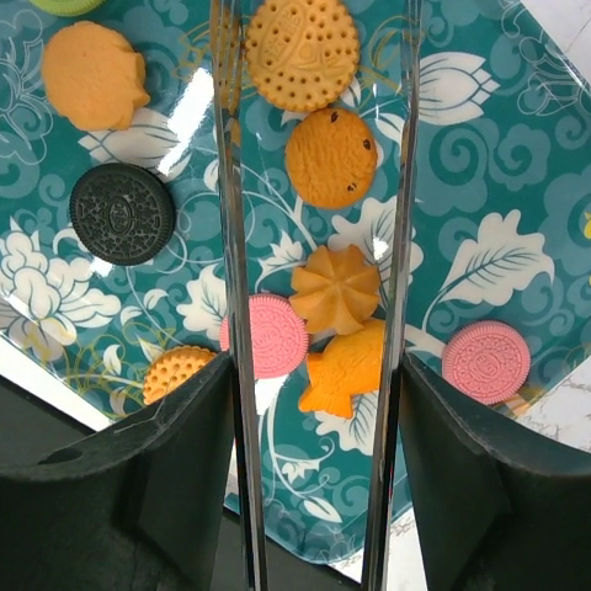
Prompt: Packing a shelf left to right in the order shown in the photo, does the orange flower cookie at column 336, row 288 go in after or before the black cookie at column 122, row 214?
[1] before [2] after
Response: [2]

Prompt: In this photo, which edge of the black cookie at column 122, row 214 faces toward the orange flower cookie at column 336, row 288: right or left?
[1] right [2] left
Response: [1]

